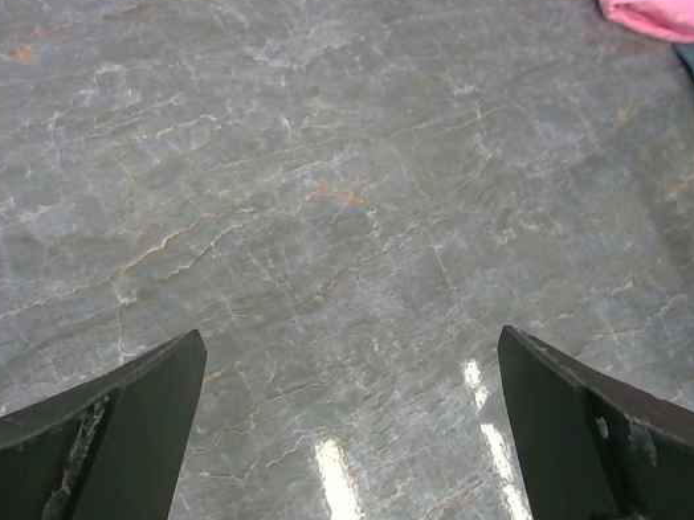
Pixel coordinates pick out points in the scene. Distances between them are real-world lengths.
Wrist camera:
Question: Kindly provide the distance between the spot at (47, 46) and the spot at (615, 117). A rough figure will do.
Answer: approx. 548 mm

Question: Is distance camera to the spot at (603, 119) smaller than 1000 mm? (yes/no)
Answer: yes

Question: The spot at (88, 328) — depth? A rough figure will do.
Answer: approx. 323 mm

